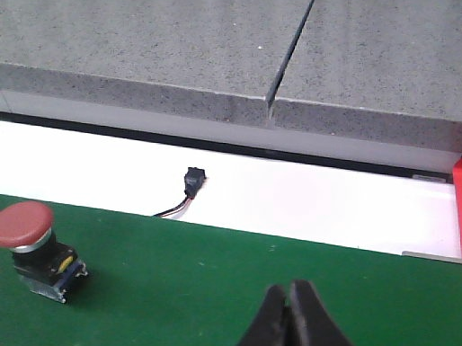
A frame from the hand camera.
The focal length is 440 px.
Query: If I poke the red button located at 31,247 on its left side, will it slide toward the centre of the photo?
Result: Yes.
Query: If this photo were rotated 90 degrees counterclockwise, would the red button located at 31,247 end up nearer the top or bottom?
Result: Bottom.
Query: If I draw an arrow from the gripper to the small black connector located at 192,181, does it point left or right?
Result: Left.
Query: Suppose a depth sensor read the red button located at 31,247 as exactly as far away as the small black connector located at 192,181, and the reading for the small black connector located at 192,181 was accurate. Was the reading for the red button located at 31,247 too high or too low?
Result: Too high.
